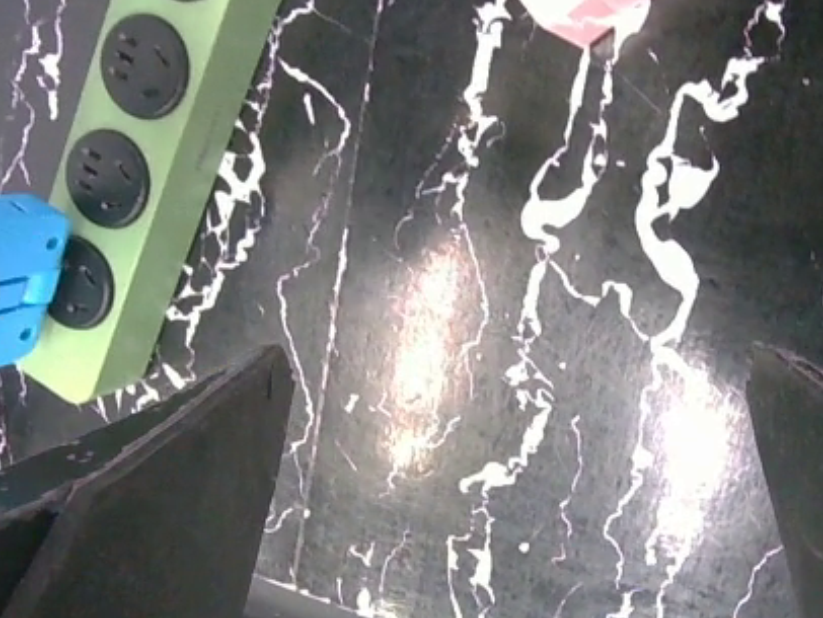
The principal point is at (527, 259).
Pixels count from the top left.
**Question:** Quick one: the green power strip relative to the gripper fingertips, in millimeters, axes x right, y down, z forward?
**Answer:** (-138, -57, 138)

